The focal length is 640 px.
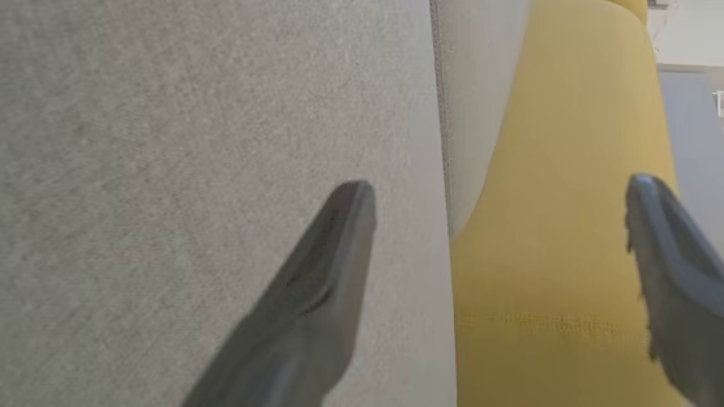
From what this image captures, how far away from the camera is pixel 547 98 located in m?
1.20

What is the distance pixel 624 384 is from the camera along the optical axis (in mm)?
830

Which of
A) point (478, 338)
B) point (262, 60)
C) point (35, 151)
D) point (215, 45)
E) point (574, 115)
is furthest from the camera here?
point (574, 115)

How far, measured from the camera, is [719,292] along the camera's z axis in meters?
0.07

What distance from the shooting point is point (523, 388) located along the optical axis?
886 millimetres

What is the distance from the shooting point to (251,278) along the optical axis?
0.22m

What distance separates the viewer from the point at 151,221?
17.3 centimetres

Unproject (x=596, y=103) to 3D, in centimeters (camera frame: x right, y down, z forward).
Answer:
(45.8, -19.5, 118.8)

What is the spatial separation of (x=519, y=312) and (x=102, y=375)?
2.391 feet

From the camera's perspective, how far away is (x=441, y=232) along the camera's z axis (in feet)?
1.58

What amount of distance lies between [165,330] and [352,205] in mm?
103

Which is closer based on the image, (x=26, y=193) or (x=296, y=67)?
(x=26, y=193)

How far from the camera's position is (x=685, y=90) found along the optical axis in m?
1.80

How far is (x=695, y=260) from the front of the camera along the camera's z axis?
8.0cm

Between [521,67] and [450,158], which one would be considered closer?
[450,158]

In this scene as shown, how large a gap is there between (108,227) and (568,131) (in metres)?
1.05

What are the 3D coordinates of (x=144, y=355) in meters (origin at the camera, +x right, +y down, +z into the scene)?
(-0.054, 0.038, 0.179)

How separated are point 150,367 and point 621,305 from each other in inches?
29.33

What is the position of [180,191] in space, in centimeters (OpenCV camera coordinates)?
(-4.7, -0.4, 18.1)

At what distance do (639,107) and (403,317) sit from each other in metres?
0.98

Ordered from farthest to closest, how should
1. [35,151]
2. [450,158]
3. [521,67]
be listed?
[521,67]
[450,158]
[35,151]

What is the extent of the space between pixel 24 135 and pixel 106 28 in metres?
0.03
